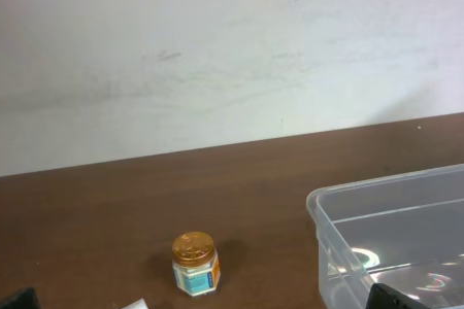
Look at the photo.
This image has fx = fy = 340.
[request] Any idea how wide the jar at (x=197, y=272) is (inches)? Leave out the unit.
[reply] 1.7
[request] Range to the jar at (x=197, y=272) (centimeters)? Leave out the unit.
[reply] 30.7
